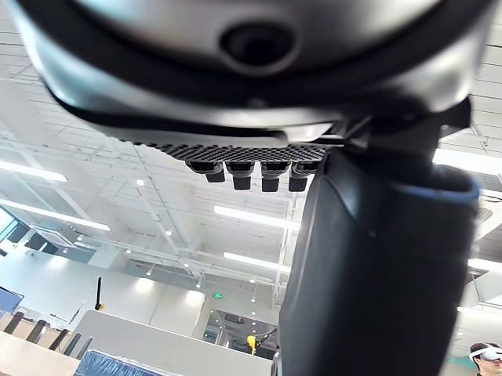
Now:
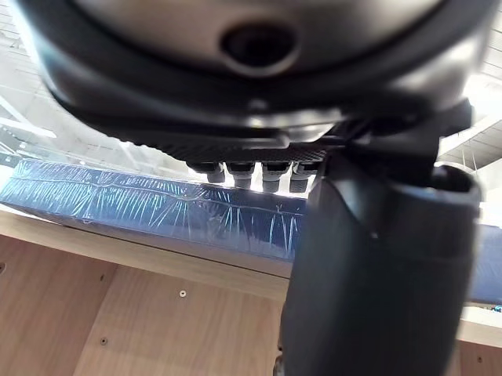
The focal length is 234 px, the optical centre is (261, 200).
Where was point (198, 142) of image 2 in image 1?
on the gripper
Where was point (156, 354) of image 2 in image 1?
out of view
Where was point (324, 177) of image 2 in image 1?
on the gripper
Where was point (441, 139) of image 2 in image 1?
on the gripper
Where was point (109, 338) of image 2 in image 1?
out of view
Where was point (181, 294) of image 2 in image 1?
out of view
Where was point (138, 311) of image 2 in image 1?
out of view
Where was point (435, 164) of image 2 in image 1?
on the gripper
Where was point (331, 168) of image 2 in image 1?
on the gripper
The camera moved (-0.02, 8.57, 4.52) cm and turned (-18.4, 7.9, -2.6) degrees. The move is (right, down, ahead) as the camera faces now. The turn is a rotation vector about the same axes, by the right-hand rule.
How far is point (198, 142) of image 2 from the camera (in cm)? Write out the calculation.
Match in image 1: it moves with the camera, so can't triangulate
Depth: about 6.1 cm
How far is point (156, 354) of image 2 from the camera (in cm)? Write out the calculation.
Match in image 1: out of view, so can't triangulate
Depth: about 36.1 cm
